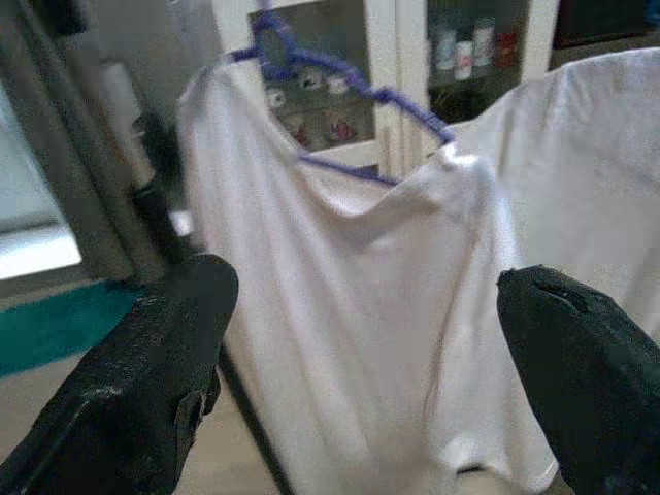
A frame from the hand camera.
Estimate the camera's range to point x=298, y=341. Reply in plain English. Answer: I'd estimate 43.8 cm.
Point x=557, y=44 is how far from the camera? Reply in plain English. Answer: The depth is 97.5 cm.
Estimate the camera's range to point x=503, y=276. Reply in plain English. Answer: About 10.0 cm.
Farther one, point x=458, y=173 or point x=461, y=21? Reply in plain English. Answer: It would be point x=461, y=21.
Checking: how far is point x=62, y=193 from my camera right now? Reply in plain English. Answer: Looks like 106.3 cm.
